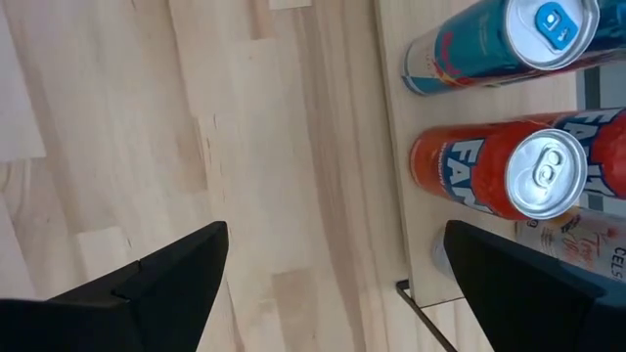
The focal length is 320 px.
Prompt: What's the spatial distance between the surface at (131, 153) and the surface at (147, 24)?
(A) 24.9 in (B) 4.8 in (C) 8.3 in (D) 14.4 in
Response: B

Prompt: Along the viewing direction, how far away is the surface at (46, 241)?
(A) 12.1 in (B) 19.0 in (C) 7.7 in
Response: A

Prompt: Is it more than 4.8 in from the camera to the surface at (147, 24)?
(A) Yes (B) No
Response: A

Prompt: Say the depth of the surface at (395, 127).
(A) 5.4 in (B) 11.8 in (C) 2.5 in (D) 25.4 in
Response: B

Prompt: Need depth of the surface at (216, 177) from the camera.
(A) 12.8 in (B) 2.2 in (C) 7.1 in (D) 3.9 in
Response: A

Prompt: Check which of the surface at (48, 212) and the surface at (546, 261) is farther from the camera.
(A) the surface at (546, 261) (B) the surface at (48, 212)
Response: B

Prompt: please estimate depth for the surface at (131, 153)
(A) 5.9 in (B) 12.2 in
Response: B

